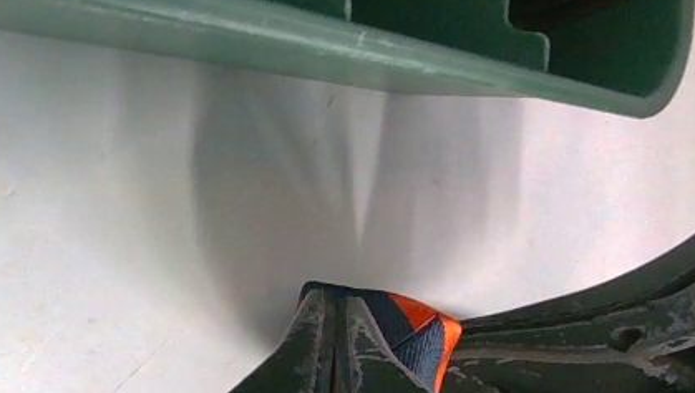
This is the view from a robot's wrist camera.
distance camera the surface at 435,40
Answer in inches.
Answer:
Looks like 7 inches.
When you look at this picture and think about how far things are from the camera, which would you say is nearer, the surface at 38,143 or the surface at 437,101?
Answer:
Closer: the surface at 38,143
Give an estimate of the distance between the surface at 221,390 and the surface at 38,143. Answer in inches.
Answer:
That's roughly 3 inches.
How far are the surface at 437,101 and the surface at 435,40 from each other, in inches?
Answer:
It's about 3 inches.
please estimate depth for the surface at 170,73
Answer in inches.
Answer:
Depth: 7 inches.
How far into the scene is the surface at 178,287, counting from the camera, in inches?
Answer:
Maybe 7 inches.
Measure the surface at 170,73 to the surface at 178,287, straight line. Answer in inches.
Answer:
About 2 inches apart.
what depth is the surface at 211,111 at
Answer in inches.
Answer:
The depth is 7 inches.
